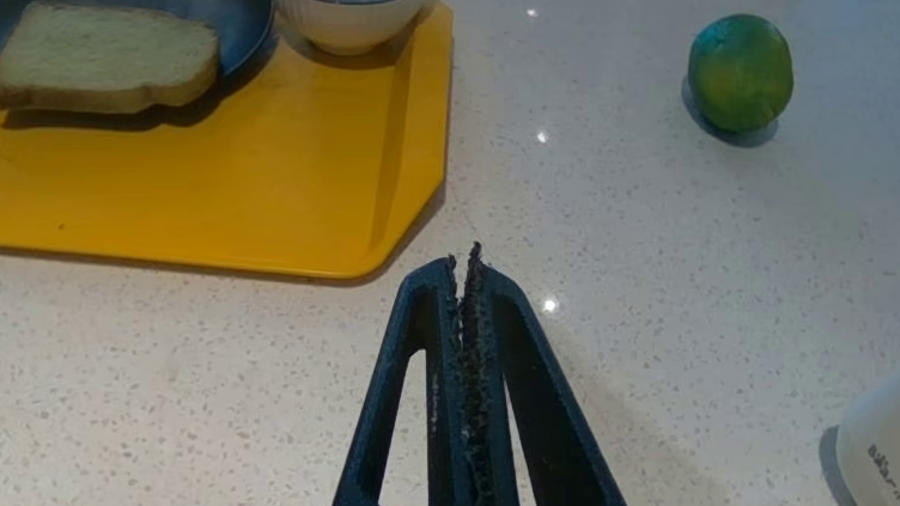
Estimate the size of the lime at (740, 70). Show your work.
Physical size ≈ 7.5 cm
Endpoints: (740, 14), (740, 132)
Size in pixels = 132 - 14 = 118 px
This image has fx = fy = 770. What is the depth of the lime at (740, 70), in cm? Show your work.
Depth = focal length × physical size / size in pixels = 770 × 7.5 / 118 = 48.9 cm
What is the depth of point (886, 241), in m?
0.476
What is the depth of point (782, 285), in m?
0.452
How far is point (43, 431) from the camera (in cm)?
37.6
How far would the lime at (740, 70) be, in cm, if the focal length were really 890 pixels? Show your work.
Depth = focal length × physical size / size in pixels = 890 × 7.5 / 118 = 56.6 cm
